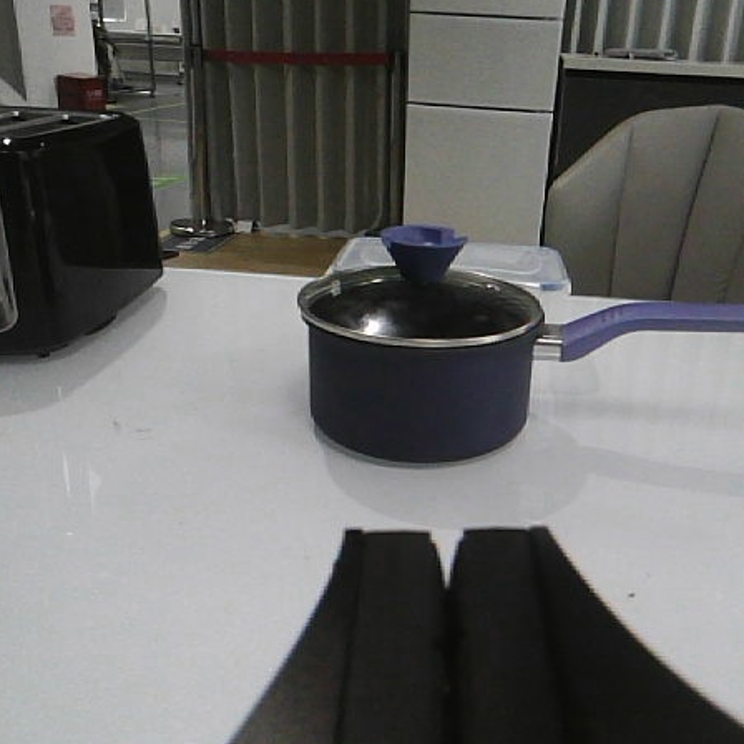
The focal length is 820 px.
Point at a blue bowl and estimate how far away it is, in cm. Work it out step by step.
Pixel: (424, 251)
Opposite edges: (391, 254), (457, 254)
Size in pixels = 457 - 391 = 66 px
Actual size ≈ 4.6 cm
Depth = focal length * actual size / size in pixels = 820 * 4.6 / 66 = 57.2 cm
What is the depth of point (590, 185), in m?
1.607
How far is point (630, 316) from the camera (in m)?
0.561
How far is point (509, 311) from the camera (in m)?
0.573
